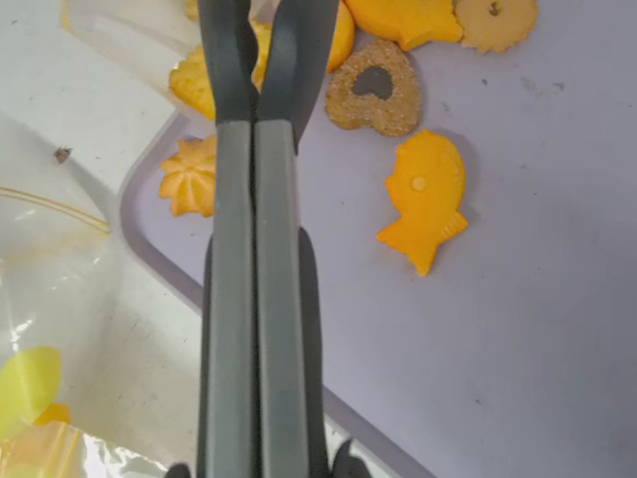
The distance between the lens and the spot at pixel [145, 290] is 0.265 metres.
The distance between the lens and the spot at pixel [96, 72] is 0.299 metres.
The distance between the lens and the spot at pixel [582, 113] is 0.295 metres.
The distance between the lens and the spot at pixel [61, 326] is 0.259 metres.
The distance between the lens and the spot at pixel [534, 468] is 0.251 metres.
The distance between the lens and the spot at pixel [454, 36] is 0.297 metres.
